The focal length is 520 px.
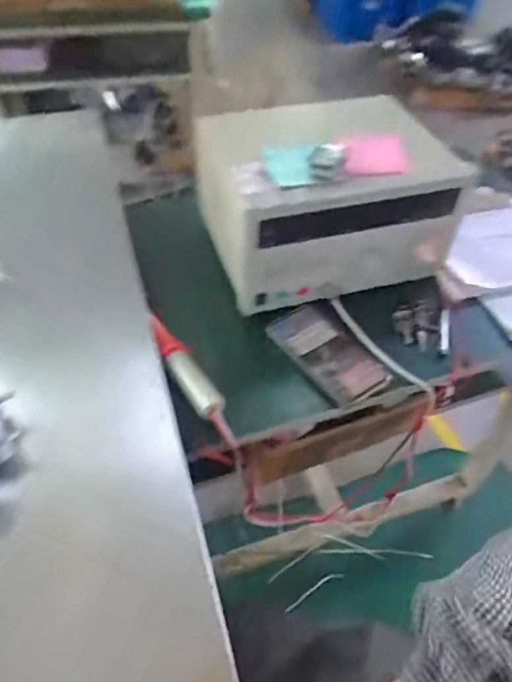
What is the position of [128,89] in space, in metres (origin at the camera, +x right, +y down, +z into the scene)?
(-0.484, -0.959, 1.998)

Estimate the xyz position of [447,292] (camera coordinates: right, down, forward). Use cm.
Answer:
(27.5, -7.0, 75.4)

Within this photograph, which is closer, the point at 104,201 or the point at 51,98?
the point at 104,201

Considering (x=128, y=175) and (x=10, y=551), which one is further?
(x=128, y=175)

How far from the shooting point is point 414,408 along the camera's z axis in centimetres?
73.6

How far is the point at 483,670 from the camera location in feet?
1.068

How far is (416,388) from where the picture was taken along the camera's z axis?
2.207 feet

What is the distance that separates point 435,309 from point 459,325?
0.133 feet

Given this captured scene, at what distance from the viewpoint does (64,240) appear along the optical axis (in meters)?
1.473

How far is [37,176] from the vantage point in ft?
4.356

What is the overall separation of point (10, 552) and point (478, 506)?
1032 millimetres

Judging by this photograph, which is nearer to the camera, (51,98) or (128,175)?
(51,98)

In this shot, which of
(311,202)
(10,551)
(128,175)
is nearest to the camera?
(10,551)

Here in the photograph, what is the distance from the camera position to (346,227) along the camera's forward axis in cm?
67.1

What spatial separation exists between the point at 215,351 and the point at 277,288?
0.123 m

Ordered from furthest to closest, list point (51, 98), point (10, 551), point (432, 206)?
point (51, 98) > point (432, 206) > point (10, 551)

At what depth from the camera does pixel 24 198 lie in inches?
54.28

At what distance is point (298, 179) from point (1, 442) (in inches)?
17.41

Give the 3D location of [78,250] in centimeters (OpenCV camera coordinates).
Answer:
(-50.8, -26.0, 150.3)

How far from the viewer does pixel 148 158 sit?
1940mm

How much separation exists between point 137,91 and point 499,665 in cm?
211.4

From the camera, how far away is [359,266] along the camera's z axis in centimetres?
72.9

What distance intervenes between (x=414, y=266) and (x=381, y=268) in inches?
2.03
